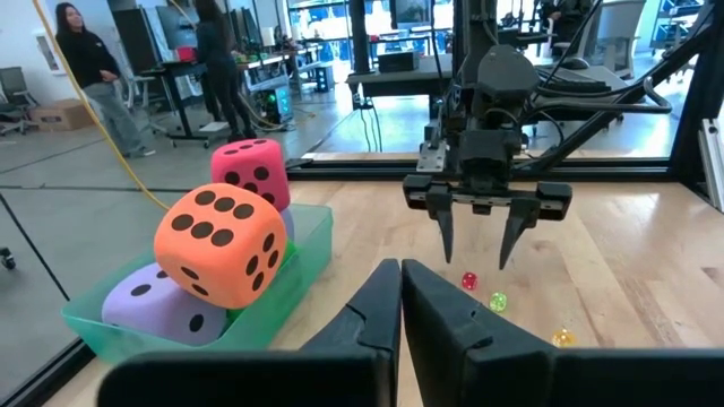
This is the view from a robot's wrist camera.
**Should the camera pan left to bring the teal tray at <117, 343> to the centre of the shot?**
yes

**If you spun the picture half a turn, which of the orange die at <220, 243> or the light purple die at <149, 305> would sit higher in the frame?**
the light purple die

